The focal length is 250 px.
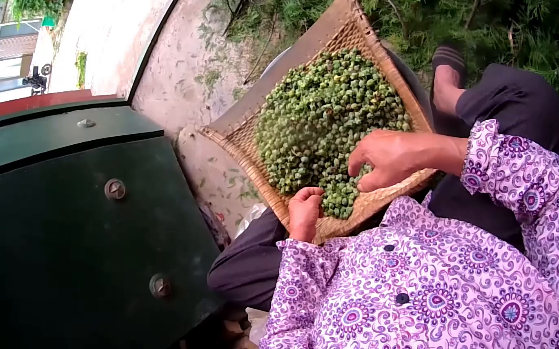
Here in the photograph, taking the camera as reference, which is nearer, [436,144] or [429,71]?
[436,144]

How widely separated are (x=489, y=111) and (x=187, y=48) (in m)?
1.051

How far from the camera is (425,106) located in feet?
1.448

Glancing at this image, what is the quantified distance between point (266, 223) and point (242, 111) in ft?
0.990

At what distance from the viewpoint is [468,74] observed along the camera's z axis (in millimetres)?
471

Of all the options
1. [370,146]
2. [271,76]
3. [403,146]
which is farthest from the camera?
[271,76]

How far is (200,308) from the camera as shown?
806 millimetres

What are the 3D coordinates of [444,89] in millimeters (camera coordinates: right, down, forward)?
(367, -199, 453)

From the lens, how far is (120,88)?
122.6cm

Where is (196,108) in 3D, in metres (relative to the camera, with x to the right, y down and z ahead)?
(-0.342, -0.275, 0.968)

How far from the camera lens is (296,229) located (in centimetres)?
46.0

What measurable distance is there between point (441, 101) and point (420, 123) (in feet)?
0.495

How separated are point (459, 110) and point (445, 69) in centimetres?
17.2

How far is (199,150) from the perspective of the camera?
1.012 m

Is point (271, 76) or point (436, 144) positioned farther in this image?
point (271, 76)

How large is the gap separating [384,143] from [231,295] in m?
0.434

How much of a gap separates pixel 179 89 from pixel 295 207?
82.5cm

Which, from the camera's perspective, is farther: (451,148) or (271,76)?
(271,76)

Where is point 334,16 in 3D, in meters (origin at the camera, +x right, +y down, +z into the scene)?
(0.119, -0.358, 0.472)

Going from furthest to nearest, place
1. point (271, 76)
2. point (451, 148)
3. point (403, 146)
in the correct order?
point (271, 76) → point (403, 146) → point (451, 148)

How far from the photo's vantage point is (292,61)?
0.581 metres

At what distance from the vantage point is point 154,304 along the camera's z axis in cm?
72.2

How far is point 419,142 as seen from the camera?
24.1cm
